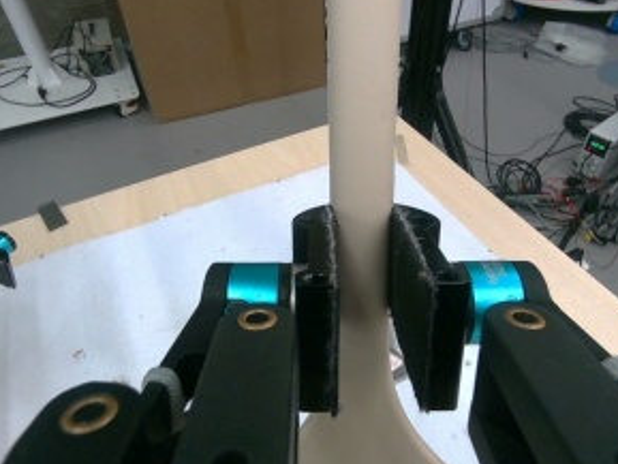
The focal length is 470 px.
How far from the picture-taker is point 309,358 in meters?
0.078

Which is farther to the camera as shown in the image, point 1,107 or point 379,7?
point 1,107

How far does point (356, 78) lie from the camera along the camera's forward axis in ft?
0.298

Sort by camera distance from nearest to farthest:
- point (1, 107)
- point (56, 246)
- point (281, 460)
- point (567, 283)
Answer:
1. point (281, 460)
2. point (567, 283)
3. point (56, 246)
4. point (1, 107)

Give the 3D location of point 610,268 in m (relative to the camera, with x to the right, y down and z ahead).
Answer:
(0.817, 0.099, 1.244)

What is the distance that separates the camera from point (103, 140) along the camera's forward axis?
1.783 metres

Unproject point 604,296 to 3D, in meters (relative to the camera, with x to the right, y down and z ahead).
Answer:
(0.261, 0.057, 0.406)

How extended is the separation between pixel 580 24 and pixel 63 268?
273.9cm

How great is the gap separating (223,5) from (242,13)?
0.075 meters

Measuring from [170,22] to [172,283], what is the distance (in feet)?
4.870

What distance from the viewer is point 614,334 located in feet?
1.223

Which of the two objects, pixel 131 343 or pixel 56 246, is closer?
pixel 131 343

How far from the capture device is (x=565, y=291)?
0.409 metres

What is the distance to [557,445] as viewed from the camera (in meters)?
0.048

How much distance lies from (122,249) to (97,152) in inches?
56.58

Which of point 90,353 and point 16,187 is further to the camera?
point 16,187

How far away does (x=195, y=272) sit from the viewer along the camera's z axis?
42.9 cm

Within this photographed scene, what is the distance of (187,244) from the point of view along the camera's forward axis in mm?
456

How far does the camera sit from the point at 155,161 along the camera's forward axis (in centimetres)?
166.8

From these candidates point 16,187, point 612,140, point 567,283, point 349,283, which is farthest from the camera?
point 16,187

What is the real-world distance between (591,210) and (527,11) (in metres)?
1.615

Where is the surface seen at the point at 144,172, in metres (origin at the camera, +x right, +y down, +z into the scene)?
(-0.576, -0.210, 1.630)

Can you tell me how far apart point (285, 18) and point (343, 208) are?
1.834 metres
